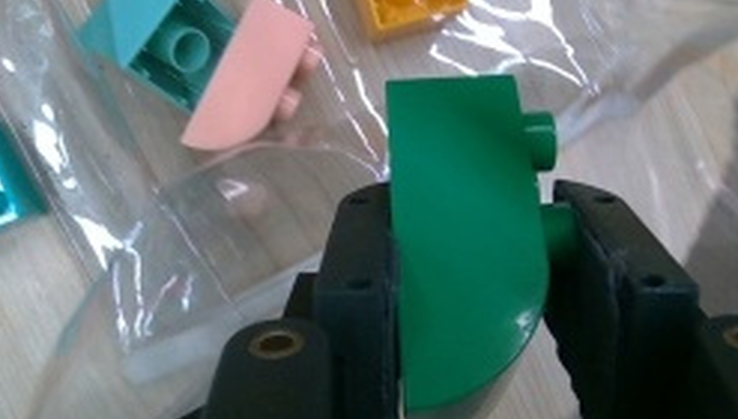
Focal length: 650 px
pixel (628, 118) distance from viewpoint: 23.9 cm
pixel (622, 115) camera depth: 23.7 cm
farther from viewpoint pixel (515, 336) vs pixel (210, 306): Pixel (210, 306)
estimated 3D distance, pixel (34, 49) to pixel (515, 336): 18.3 cm
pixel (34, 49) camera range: 20.5 cm
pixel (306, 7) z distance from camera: 21.8 cm
